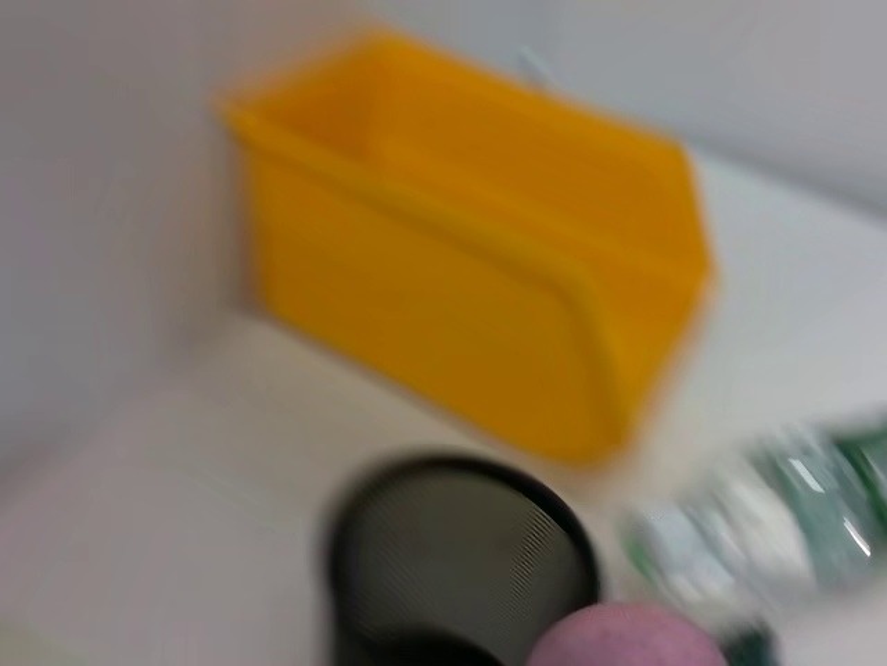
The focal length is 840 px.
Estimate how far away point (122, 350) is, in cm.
39.4
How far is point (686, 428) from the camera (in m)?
0.456
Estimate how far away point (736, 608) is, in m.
0.361
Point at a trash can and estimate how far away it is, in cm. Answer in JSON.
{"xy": [471, 312], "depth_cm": 38.9}
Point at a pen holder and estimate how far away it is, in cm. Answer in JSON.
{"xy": [466, 564], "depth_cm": 29.0}
